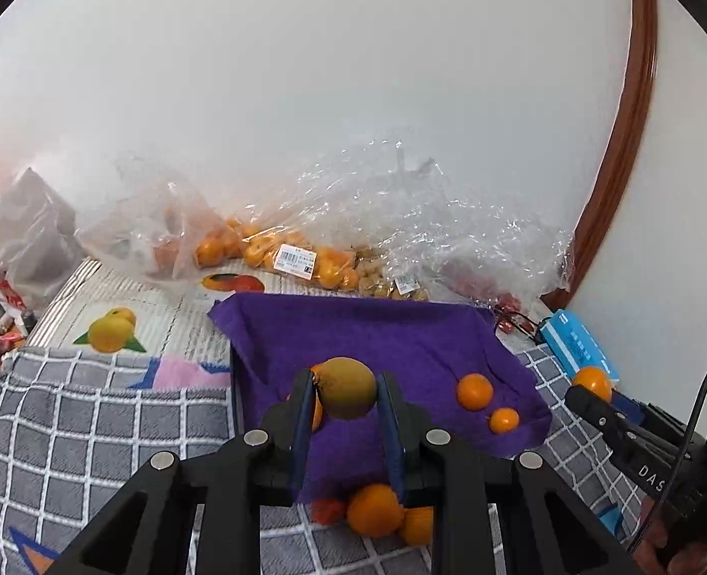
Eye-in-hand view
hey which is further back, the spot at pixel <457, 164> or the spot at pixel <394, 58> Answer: the spot at pixel <457, 164>
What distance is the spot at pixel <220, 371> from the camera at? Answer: 26.7 centimeters
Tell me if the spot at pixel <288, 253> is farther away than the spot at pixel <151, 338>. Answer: yes
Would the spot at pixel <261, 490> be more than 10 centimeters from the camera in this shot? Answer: no
